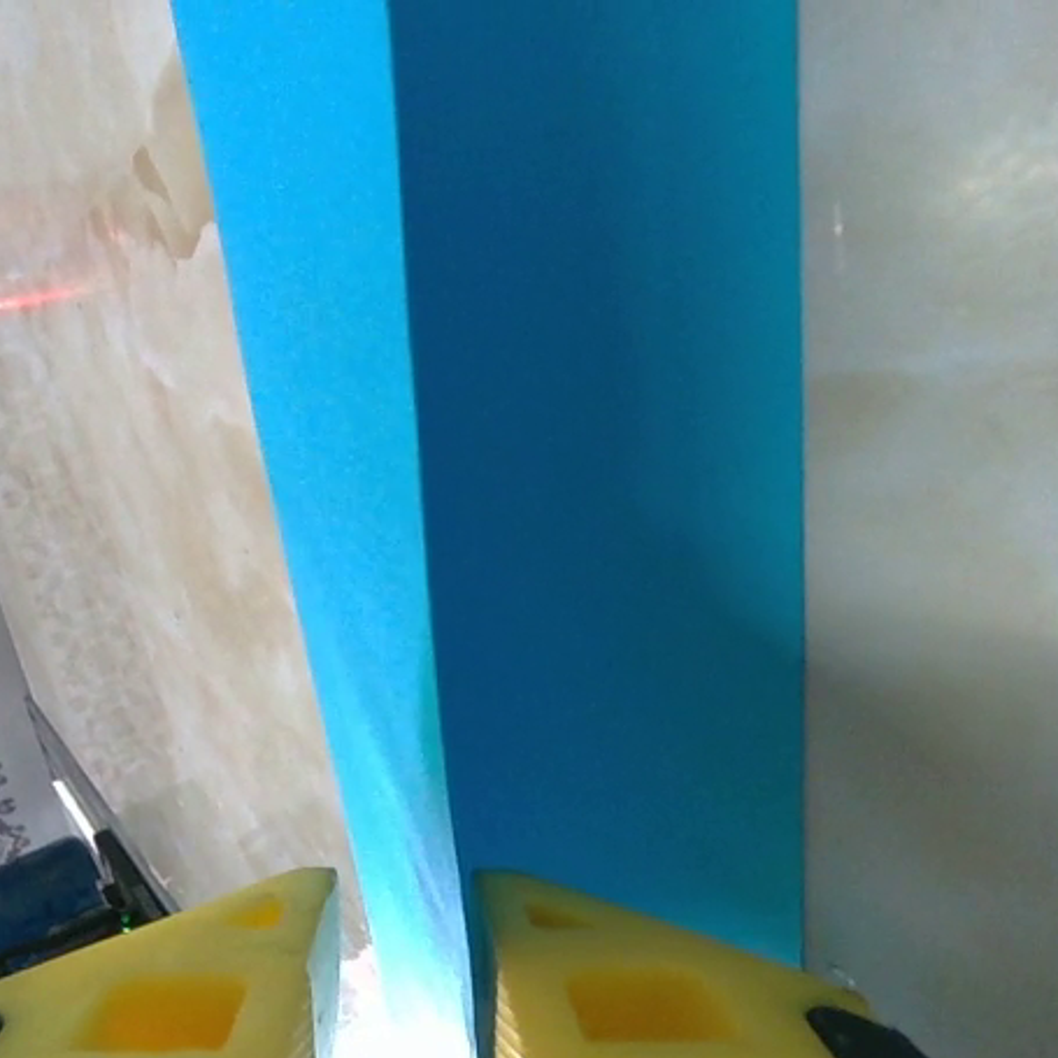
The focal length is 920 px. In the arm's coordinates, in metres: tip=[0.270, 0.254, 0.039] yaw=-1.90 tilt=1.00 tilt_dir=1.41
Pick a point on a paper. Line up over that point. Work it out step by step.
Paper: at (587, 466)
Where the gripper would land: (614, 795)
Error right in the picture: about 0.002 m
Error up in the picture: about 0.048 m
Picture right, in the arm's axes = (cos(yaw), sin(yaw)) = (cos(-1.90), sin(-1.90)) = (-0.323, -0.946)
Picture up, in the arm's axes = (-sin(yaw), cos(yaw)) = (0.946, -0.323)
Move = error right * picture right + error up * picture up = 0.002 * (-0.323, -0.946) + 0.048 * (0.946, -0.323) = (0.045, -0.017) m
New position = tip + move = (0.270, 0.254) + (0.045, -0.017) = (0.315, 0.237) m
Length of the move = sqrt(0.045^2 + (-0.017)^2) = 0.048 m
Lined up already (within 0.02 m)? 0.048 >= 0.02, so no
